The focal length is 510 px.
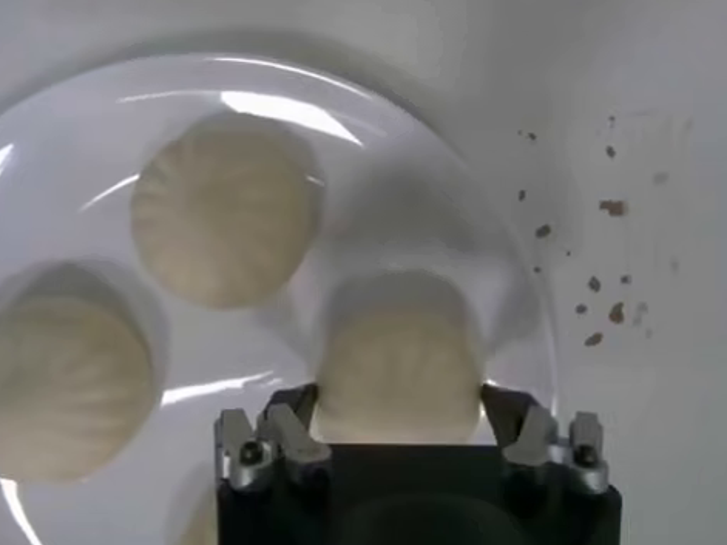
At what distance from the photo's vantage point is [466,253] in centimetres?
24.1

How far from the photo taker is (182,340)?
9.72 inches

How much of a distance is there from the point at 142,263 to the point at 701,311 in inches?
11.28

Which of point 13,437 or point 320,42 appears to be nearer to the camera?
point 13,437

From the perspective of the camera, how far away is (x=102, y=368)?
222 mm

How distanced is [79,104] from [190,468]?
0.18 meters

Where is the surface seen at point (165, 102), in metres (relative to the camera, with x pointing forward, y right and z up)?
(0.227, -0.088, 0.076)

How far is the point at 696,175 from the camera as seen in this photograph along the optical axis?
262 millimetres

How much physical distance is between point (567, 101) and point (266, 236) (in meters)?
0.17

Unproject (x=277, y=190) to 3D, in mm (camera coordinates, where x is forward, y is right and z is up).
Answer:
(228, -39, 37)

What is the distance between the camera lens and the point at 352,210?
0.24m

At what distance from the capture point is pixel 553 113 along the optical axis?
0.26m

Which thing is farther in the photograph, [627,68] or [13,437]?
[627,68]

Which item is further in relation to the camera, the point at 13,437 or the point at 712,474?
the point at 712,474

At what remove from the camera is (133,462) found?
0.810 feet

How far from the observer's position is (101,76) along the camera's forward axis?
222 mm

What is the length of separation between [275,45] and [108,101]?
82mm

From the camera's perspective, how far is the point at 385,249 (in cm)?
24.5

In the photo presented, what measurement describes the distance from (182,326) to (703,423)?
27.7 centimetres

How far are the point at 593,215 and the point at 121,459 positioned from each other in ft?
0.88

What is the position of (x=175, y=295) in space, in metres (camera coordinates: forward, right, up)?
(0.245, -0.090, -0.011)
